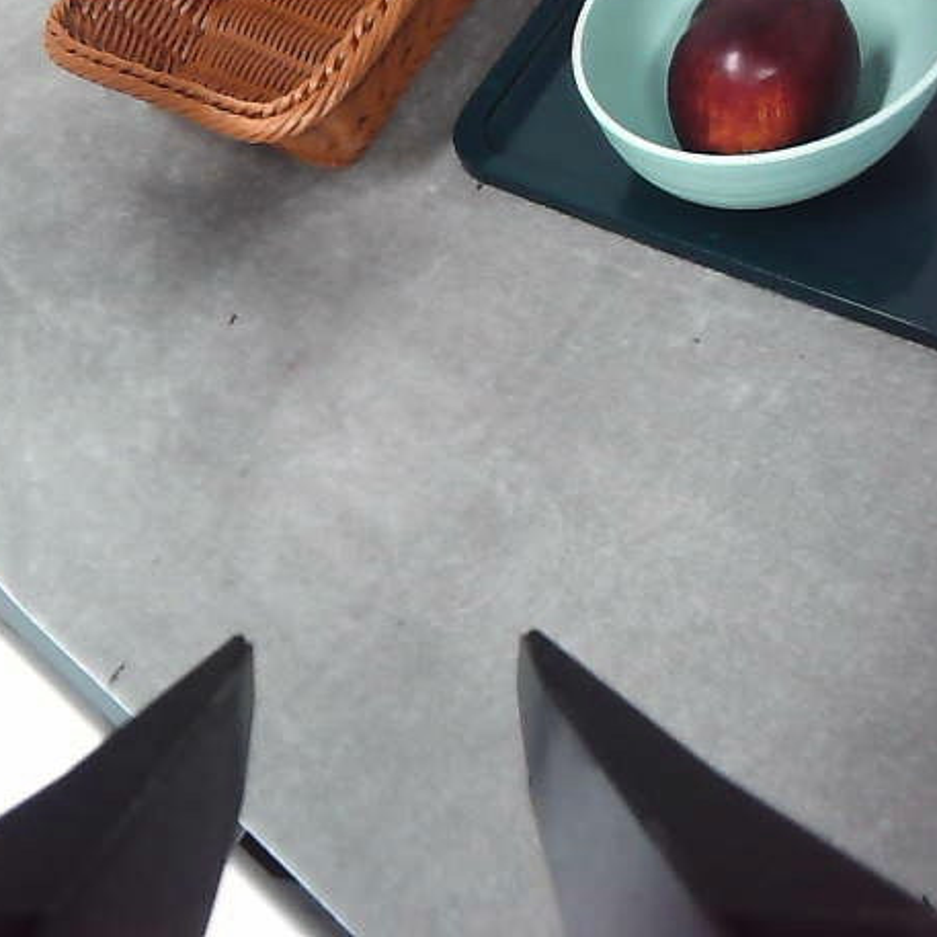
### To get my fingers lined up with the teal bowl seen at <909, 3>, which way and how far do I move sideways, in centimeters? No need to be exact.
17 centimetres right.

### Would moving the gripper 41 centimetres in its pointing direction leave it still before the teal bowl seen at <909, 3>? Yes or no?
No.

### In the picture from the camera on the wrist, what's the up/down difference between the teal bowl seen at <909, 3> and the gripper's direction line, in centimeters? No need to be exact.
10 centimetres up.

